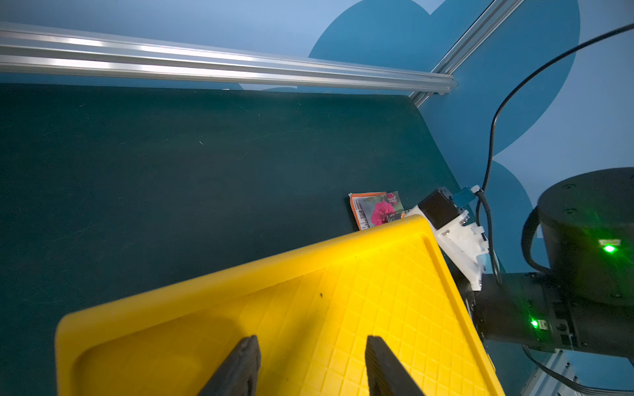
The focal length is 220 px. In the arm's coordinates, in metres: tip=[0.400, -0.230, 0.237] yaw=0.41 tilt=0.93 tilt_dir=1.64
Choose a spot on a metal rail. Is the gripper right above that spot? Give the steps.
Metal rail: at (192, 65)
Where the gripper would land: (294, 327)
Error right in the image ~ -0.112 m
Error up in the image ~ 0.310 m
Image right, in the arm's axes = (cos(yaw), sin(yaw)) = (cos(0.41), sin(0.41)) = (0.917, 0.399)
Image up, in the arm's axes = (-sin(yaw), cos(yaw)) = (-0.399, 0.917)
Move = error right * image right + error up * image up = -0.112 * (0.917, 0.399) + 0.310 * (-0.399, 0.917) = (-0.226, 0.240) m
New position = tip + move = (0.400, -0.230) + (-0.226, 0.240) = (0.174, 0.010) m
Length of the move = sqrt((-0.226)**2 + 0.240**2) = 0.330 m
Lined up (within 0.02 m)? 0.330 >= 0.02, so no
